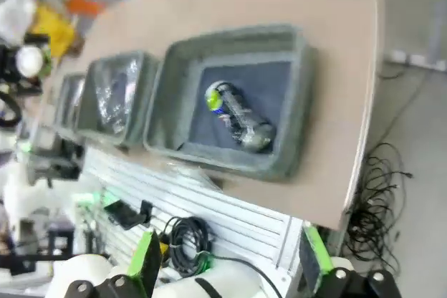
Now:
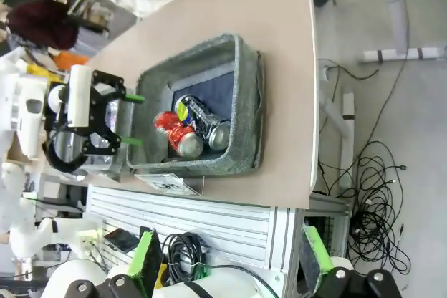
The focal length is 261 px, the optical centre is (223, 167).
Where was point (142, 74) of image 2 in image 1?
[173, 45]
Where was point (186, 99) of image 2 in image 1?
[222, 87]
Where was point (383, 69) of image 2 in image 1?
[408, 73]
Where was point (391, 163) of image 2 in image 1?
[398, 169]
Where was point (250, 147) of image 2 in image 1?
[290, 156]
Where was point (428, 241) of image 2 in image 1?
[420, 252]
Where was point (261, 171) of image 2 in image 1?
[295, 180]
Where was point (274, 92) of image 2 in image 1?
[321, 97]
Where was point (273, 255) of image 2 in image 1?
[282, 256]
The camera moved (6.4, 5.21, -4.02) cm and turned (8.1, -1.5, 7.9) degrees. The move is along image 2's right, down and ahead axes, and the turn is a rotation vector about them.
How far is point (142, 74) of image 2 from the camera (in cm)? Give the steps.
Same point in image 1: (173, 45)
Lens distortion: too large to triangulate
Depth ~ 53.6 cm
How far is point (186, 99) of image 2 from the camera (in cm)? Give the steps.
Same point in image 1: (222, 87)
Lens distortion: small
Without the rotation = (222, 87) rotated by (-8.1, 1.5, -7.9) degrees = (221, 126)
Disparity in x = 221 - 186 = 35 px
Pixels from centre = 221 - 223 = -2 px
Depth = (focal length * move right - pixels from centre * move ahead) / disparity = (261 * 6.4 - (-2) * (-4.02)) / 35 = (1670.4 - 8.04) / 35 = 1662.36 / 35 = 47.5 cm
